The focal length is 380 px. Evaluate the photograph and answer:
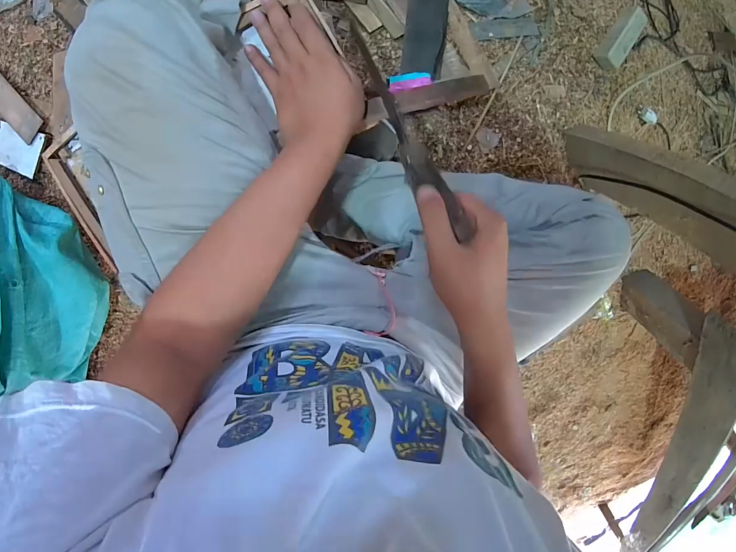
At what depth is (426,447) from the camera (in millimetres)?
226

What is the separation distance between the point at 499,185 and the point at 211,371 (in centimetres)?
44.1

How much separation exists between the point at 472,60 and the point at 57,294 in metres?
0.874

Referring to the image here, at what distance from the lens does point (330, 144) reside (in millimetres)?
336

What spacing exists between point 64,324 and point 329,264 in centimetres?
56.3

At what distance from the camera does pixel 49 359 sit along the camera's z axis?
519 mm

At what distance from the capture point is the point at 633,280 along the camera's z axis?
0.806m

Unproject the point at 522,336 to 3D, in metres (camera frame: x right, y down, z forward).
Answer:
(0.206, 0.077, 0.464)

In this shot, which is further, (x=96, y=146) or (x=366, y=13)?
(x=366, y=13)

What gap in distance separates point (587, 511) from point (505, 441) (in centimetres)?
223.9

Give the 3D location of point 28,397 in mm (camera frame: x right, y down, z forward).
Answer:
(-204, 74, 149)

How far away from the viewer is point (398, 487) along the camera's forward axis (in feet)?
0.593

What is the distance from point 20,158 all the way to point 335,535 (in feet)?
2.637

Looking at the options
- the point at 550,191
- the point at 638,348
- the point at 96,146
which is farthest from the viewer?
the point at 638,348

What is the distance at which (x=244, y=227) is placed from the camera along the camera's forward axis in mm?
291

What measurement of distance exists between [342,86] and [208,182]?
0.524 feet

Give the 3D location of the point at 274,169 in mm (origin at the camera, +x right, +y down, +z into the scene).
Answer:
(-84, -98, 329)

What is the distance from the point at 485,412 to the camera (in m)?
0.317

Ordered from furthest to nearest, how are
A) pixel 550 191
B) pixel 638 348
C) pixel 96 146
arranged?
pixel 638 348
pixel 550 191
pixel 96 146

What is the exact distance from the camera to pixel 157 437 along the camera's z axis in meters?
0.177

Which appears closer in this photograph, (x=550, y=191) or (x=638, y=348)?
(x=550, y=191)

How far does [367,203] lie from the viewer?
0.567 m
